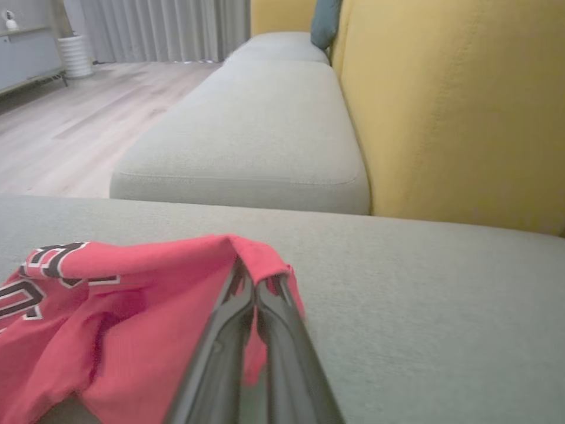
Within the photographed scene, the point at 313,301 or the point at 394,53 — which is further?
the point at 394,53

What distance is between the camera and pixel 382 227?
400 millimetres

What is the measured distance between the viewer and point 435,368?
0.234 metres

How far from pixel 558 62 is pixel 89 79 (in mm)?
3488

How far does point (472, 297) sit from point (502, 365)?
72 mm

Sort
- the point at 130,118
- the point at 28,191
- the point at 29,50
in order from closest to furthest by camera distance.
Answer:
the point at 28,191, the point at 130,118, the point at 29,50

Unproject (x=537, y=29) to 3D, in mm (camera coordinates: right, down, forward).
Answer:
(292, -210, 360)

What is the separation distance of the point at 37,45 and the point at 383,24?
2.846 metres

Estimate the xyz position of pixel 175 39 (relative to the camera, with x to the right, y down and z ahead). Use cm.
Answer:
(-122.8, -196.9, 332.2)

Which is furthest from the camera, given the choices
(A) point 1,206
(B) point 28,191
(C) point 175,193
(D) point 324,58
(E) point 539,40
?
(D) point 324,58

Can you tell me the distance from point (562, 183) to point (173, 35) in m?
3.821

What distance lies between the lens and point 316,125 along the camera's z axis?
0.739m

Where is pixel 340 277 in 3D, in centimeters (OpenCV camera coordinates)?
(6.1, 6.9, 30.8)

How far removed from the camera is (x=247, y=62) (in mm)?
1365

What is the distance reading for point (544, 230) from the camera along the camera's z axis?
0.515 m

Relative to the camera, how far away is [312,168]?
58.3 cm

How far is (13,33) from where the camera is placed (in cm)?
198.0

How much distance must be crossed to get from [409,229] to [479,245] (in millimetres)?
83

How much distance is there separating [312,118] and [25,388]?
752mm

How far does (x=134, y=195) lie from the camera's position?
1.902ft

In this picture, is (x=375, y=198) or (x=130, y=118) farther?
(x=130, y=118)

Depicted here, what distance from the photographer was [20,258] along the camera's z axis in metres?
0.310

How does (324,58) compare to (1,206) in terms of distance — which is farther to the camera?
(324,58)
